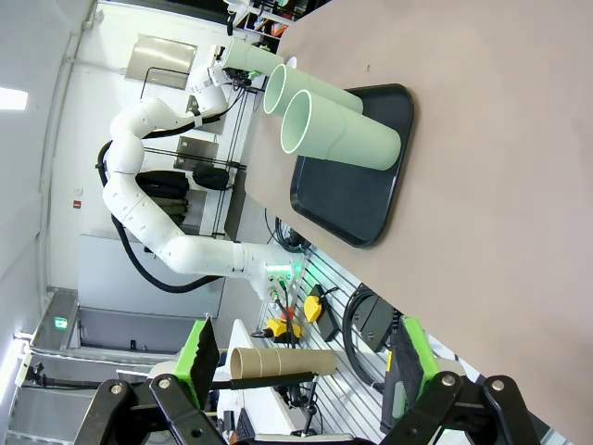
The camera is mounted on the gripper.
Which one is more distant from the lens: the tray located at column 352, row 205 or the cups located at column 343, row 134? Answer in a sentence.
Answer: The tray lies farther out.
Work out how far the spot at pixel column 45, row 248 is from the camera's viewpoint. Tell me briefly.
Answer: Close to 3.74 meters.
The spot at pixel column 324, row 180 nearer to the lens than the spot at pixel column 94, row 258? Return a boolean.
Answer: True
